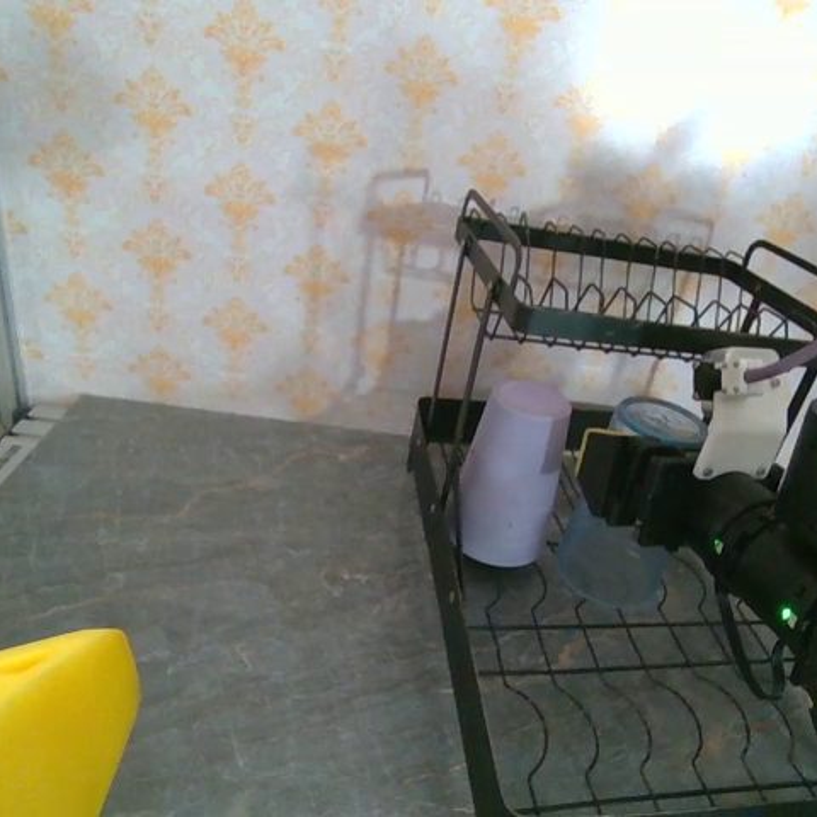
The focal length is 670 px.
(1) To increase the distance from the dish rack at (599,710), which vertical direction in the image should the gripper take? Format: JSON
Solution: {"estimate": "up"}
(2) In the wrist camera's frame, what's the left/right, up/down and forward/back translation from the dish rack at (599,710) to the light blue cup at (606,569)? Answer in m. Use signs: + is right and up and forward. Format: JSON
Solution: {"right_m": 0.015, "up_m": 0.079, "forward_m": 0.055}
